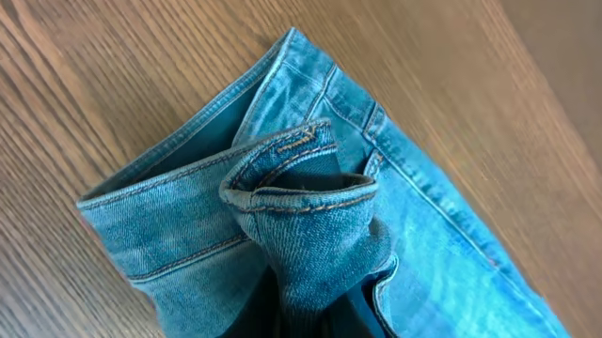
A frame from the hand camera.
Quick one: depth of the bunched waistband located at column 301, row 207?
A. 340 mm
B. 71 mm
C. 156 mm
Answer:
B.
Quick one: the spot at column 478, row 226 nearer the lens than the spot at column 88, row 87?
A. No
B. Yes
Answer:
A.
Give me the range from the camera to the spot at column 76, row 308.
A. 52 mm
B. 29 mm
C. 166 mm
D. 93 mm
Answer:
C.
